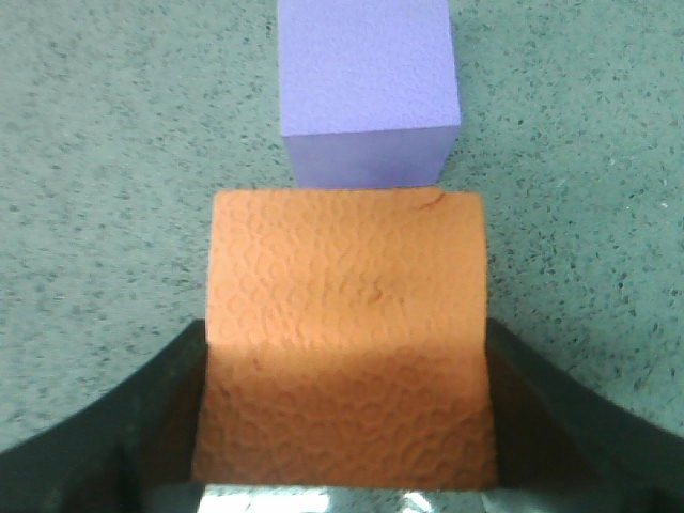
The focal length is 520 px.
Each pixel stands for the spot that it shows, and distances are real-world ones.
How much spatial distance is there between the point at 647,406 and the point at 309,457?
168 mm

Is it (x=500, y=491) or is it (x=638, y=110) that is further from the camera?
(x=638, y=110)

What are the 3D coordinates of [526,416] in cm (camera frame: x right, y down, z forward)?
(3.0, 3.0, 8.5)

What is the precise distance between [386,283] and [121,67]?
0.204 m

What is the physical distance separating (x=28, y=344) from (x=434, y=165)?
0.182m

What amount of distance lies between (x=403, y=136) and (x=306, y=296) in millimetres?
91

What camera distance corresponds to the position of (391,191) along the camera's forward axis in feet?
0.368

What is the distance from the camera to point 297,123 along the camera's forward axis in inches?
6.88

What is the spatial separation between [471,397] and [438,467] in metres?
0.014

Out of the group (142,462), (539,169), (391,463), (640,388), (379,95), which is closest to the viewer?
(142,462)

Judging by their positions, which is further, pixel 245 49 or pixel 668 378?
pixel 245 49

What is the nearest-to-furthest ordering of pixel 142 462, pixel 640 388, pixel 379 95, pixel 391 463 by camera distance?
1. pixel 142 462
2. pixel 391 463
3. pixel 379 95
4. pixel 640 388

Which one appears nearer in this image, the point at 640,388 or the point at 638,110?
the point at 640,388

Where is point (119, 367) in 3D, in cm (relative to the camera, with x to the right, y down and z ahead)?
(-9.1, 5.5, 21.5)

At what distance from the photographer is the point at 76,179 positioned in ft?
0.776

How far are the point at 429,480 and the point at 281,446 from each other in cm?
2.7

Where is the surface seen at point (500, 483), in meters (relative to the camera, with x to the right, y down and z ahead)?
(0.028, 0.045, 0.095)

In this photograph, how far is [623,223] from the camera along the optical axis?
22.4 cm

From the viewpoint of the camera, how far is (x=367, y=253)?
0.108 meters

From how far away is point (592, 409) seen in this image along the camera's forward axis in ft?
0.257

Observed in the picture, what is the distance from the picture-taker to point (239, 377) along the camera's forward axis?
0.329ft

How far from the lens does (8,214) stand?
233 millimetres

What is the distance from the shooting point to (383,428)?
0.321 ft
